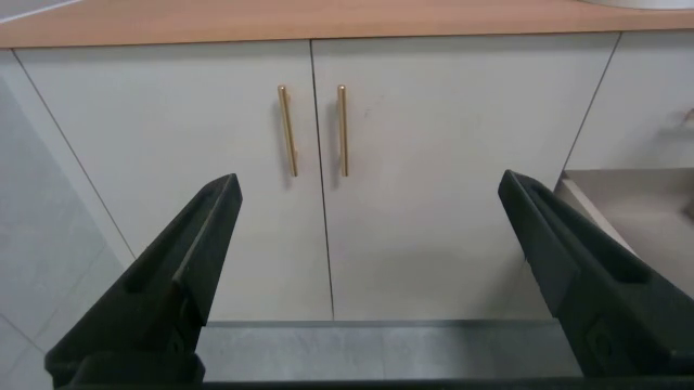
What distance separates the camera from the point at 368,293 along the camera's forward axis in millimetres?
763

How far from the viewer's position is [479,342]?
0.882m

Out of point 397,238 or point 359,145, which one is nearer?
point 359,145

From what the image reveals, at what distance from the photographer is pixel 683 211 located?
2.084 feet

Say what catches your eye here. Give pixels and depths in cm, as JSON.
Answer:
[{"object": "cabinet doors", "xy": [315, 195], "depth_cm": 58.6}]

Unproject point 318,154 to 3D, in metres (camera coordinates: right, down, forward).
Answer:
(-0.039, -0.063, 0.535)

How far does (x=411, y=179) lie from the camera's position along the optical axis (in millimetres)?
569

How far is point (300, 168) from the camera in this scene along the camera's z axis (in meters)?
0.553

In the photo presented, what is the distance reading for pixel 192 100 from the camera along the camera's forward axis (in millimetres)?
479

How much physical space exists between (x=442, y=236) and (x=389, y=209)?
12.6 cm

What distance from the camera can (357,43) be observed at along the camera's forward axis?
1.410ft

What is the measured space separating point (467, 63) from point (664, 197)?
18.47 inches

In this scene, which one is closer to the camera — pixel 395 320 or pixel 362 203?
pixel 362 203

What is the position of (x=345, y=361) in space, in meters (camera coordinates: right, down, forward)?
(0.004, 0.407, 0.858)

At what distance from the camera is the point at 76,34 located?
1.379 ft

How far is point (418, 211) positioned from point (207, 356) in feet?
2.129

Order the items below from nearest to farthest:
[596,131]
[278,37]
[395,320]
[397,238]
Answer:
[278,37], [596,131], [397,238], [395,320]

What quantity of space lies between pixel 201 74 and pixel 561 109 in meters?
0.495
